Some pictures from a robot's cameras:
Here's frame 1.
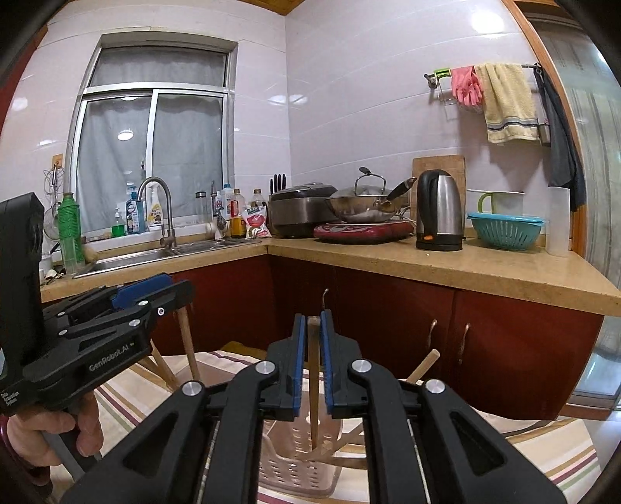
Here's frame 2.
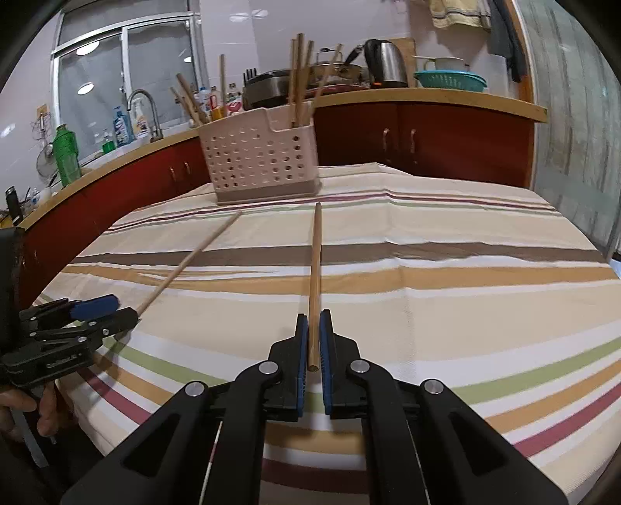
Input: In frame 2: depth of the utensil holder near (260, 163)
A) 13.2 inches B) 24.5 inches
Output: A
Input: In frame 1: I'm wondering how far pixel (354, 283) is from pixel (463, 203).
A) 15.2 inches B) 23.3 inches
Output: B
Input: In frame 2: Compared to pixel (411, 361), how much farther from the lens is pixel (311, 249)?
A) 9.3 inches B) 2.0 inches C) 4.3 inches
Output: C
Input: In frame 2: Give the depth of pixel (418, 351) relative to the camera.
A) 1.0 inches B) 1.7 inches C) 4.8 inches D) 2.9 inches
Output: C
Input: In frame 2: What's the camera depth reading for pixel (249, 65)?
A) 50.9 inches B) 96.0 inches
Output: A
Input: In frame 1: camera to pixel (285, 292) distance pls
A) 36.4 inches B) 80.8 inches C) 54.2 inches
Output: A
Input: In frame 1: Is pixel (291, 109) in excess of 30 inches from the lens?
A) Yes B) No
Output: A
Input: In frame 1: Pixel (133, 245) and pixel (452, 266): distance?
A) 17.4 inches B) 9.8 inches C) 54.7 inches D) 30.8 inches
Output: C
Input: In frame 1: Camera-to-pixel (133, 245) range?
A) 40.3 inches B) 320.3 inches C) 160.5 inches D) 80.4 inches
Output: A
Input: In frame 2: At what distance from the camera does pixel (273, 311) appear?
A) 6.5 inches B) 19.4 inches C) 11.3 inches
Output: A
